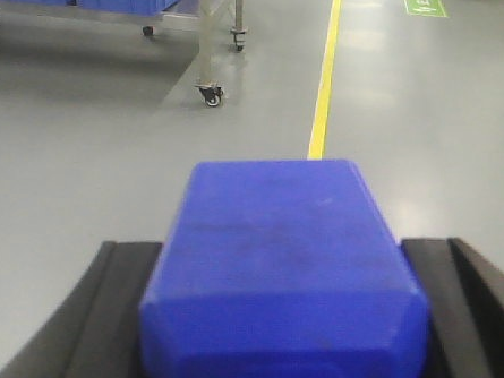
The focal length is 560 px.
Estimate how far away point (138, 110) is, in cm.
234.3
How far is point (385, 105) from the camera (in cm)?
251.1
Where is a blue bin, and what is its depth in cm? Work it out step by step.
Position in the image: (285, 307)
Edges: (147, 288), (419, 288)
Apparent size = 419 − 147 = 272 px
True size ≈ 3.9 cm
Depth = focal length × true size / apparent size = 560 × 3.9 / 272 = 8.0 cm
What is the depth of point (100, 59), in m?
2.797
